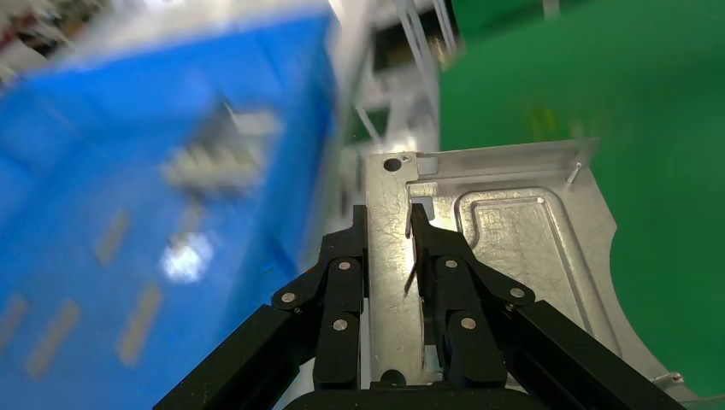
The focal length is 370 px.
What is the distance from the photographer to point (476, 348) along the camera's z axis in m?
0.087

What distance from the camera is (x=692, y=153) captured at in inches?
16.33

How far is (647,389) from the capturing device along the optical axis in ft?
0.252

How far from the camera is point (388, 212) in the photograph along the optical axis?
0.155m

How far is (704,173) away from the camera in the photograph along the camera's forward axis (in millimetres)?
397
